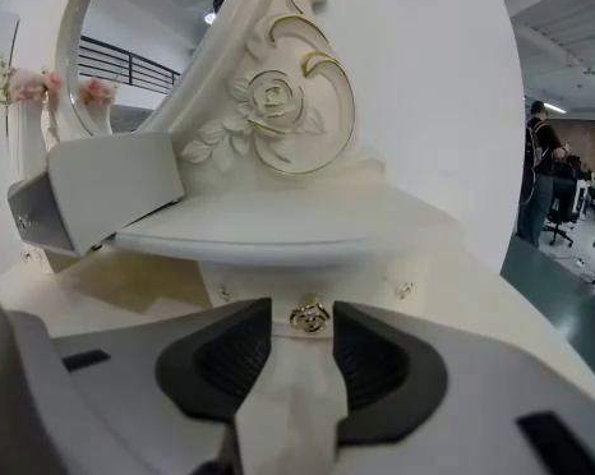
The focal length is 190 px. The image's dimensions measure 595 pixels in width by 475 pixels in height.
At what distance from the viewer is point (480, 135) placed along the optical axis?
16.5 centimetres

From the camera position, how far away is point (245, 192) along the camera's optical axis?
0.22 metres

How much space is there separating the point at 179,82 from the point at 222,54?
0.06 metres

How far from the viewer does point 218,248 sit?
3.96 inches

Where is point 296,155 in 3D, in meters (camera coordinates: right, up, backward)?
(-0.001, 0.089, -0.197)

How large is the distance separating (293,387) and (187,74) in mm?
305

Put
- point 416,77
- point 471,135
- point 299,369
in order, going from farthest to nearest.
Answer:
1. point 471,135
2. point 416,77
3. point 299,369

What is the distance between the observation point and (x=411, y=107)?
0.16 metres

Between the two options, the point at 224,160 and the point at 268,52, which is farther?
the point at 224,160

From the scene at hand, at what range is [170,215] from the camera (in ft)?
0.53

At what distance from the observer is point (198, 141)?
0.20 m

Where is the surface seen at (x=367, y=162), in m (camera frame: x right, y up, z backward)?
(0.077, 0.081, -0.193)

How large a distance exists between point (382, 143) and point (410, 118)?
4.5 cm

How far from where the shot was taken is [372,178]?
20.0cm

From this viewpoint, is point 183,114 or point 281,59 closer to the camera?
point 281,59

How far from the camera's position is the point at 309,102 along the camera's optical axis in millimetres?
165

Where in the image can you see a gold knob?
(312, 317)

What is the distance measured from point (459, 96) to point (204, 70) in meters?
0.30
